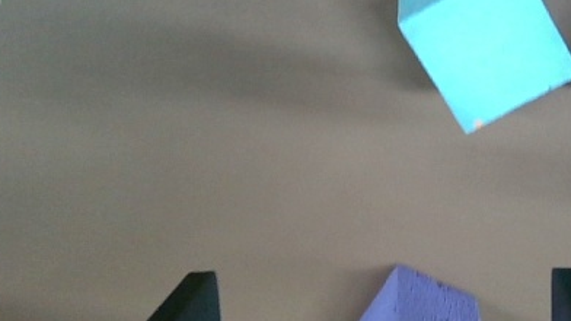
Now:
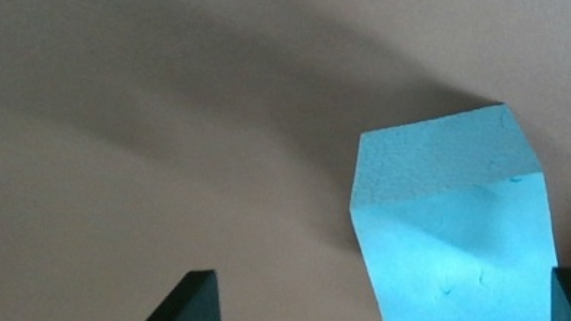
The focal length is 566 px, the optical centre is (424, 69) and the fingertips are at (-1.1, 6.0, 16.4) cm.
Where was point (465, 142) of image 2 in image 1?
out of view
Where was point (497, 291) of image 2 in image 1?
[518, 53]
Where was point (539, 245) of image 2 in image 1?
[536, 10]
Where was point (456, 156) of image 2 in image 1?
out of view
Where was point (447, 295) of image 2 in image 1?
[485, 67]
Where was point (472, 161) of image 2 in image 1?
out of view
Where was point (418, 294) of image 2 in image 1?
[464, 71]
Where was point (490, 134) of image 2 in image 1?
out of view
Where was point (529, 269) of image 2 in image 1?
[535, 30]
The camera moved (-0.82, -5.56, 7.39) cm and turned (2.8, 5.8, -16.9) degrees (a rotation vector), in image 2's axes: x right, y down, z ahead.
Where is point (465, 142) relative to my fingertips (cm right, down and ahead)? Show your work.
Same point in image 1: out of view, so can't triangulate
Depth by eye ≈ 19.5 cm
Right of the camera = (x - centre x) × depth / focal length = (465 - 424) × 19.5 / 566 = 1.4 cm
Down from the camera = (y - centre y) × depth / focal length = (142 - 69) × 19.5 / 566 = 2.5 cm
Offset = (right, down, depth) - fingertips = (1.4, 2.5, 19.5) - (-1.1, 6.0, 16.4) = (2.5, -3.5, 3.1) cm
Would the fingertips close on that exact spot? no
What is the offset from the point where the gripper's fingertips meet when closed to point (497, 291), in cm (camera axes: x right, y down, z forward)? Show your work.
Same point in image 1: (518, 53)
Lens distortion: small
With the camera's turn undone = (518, 53) rotated by (-2.8, -5.8, 16.9) degrees = (457, 100)
Shift in y = 100 - 291 = -191 px
Pixels from centre = 100 - 69 = 31 px
Depth = (focal length × move down - pixels from centre × move ahead) / shift = (566 × (-5.56) - 31 × 7.39) / (-191) = (-3146.96 - 229.09) / (-191) = -3376.05 / (-191) = 17.7 cm
Right of the camera = (x - centre x) × depth / focal length = (497 - 424) × 17.7 / 566 = 2.3 cm
Down from the camera = (y - centre y) × depth / focal length = (291 - 69) × 17.7 / 566 = 6.9 cm
Offset = (right, down, depth) - fingertips = (2.3, 6.9, 17.7) - (-1.1, 6.0, 16.4) = (3.4, 0.9, 1.3) cm
Would the fingertips close on that exact spot? maybe
